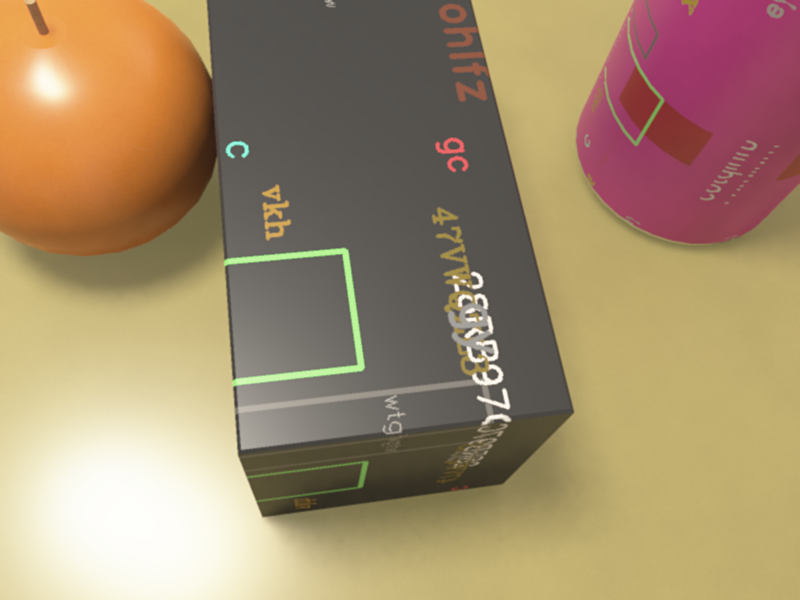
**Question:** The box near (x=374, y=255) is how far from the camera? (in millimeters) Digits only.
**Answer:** 174

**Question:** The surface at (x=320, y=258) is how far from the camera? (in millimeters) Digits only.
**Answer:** 172

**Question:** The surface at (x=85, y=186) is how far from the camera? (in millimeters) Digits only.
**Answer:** 197

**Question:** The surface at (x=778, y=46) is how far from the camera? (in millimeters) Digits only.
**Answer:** 186

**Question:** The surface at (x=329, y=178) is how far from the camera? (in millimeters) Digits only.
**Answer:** 181

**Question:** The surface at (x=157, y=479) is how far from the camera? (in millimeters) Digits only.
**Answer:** 220

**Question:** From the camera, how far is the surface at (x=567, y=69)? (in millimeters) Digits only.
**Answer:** 297

